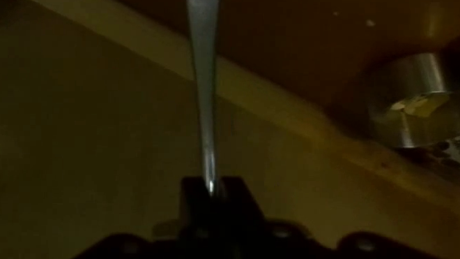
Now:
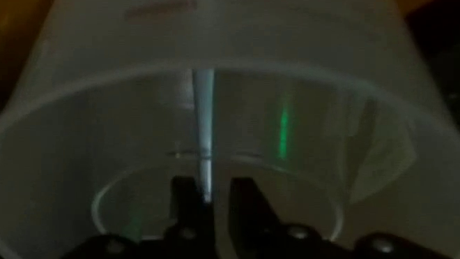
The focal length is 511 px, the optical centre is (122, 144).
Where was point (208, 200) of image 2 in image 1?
on the gripper
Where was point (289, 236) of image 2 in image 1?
on the gripper
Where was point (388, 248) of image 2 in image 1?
on the gripper
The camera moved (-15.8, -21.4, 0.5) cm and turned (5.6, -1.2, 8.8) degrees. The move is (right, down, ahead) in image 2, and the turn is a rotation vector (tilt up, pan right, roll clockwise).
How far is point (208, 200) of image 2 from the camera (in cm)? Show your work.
In image 1: it moves with the camera, so can't triangulate
Depth ≈ 15.2 cm
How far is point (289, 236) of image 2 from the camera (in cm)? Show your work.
In image 1: it moves with the camera, so can't triangulate
Depth ≈ 12.5 cm
